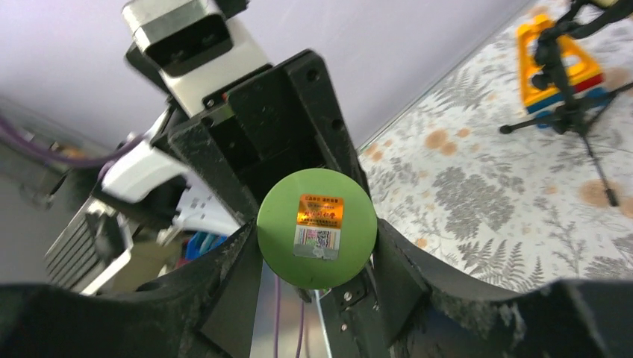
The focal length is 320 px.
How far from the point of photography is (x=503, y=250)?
0.456 metres

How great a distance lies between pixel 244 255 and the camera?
0.108 metres

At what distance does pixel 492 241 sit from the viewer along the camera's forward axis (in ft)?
1.550

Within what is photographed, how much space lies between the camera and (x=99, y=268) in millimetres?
697

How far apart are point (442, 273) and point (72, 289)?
976 mm

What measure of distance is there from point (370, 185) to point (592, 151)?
38.0cm

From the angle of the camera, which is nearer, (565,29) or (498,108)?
(565,29)

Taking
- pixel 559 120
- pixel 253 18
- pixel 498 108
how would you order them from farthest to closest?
pixel 253 18
pixel 498 108
pixel 559 120

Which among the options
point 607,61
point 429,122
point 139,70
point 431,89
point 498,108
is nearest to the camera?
point 139,70

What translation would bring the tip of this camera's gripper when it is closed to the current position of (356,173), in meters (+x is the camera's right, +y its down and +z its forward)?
(0.023, -0.024, 0.046)

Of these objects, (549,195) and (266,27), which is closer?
(549,195)

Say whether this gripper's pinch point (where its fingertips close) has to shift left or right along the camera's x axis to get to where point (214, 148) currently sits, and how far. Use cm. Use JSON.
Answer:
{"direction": "left", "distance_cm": 5.8}

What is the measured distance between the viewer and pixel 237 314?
10.1 cm

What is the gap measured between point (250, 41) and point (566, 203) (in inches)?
17.84

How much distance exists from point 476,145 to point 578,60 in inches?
7.25

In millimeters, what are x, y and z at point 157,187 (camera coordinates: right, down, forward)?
(-252, 8, 500)

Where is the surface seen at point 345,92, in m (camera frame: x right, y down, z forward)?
(0.061, -0.213, 0.766)

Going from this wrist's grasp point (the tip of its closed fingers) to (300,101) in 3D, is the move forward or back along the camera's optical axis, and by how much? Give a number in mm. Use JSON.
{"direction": "forward", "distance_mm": 50}

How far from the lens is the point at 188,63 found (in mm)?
177

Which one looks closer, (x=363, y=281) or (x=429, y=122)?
(x=363, y=281)

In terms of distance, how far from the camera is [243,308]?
10.8 cm

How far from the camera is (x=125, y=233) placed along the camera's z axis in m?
0.661

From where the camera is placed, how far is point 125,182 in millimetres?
422

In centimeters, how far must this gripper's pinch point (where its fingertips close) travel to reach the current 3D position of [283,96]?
8.8

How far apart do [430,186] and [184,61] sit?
0.511 m

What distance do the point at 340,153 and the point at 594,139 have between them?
1.450ft

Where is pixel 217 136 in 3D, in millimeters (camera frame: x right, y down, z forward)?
(-63, -29, 201)
